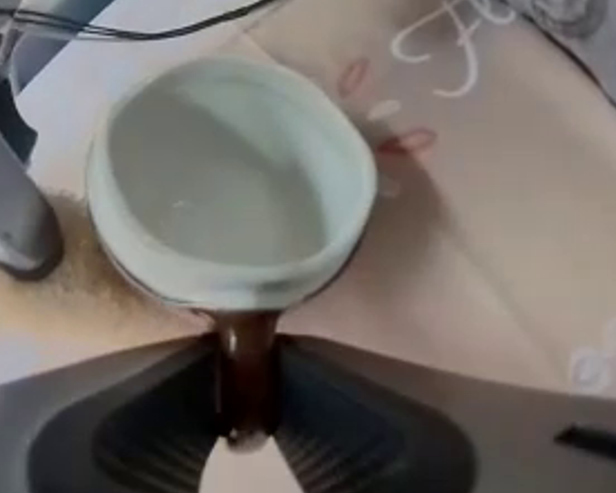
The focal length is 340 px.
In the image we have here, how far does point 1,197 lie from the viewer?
79mm

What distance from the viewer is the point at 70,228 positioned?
103mm

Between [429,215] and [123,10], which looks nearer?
[429,215]

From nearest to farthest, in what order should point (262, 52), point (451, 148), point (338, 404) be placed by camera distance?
1. point (338, 404)
2. point (451, 148)
3. point (262, 52)

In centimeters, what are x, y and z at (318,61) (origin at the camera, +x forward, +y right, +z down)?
(19.0, 0.9, -11.5)

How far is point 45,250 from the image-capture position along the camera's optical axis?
0.304 ft

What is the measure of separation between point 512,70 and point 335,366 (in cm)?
16.8

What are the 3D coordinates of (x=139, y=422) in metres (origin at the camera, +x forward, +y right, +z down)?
(0.066, -0.034, 0.040)

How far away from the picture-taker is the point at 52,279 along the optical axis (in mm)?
97

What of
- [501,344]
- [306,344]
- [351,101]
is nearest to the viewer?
[306,344]

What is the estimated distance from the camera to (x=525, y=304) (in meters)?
0.131

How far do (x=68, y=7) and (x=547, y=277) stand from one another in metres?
0.599

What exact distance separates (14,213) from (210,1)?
27.1cm

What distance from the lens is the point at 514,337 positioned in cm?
13.0

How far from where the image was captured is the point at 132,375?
0.073m

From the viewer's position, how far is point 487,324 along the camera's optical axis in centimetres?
13.5

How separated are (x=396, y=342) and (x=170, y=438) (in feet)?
0.315

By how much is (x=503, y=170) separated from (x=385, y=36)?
4.21 inches

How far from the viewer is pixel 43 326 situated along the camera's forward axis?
9.7cm

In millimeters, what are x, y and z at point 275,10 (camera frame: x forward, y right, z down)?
(214, -19, -179)

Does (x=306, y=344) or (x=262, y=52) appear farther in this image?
(x=262, y=52)

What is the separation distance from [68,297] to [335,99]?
0.164 m

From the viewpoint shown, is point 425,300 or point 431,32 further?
point 431,32
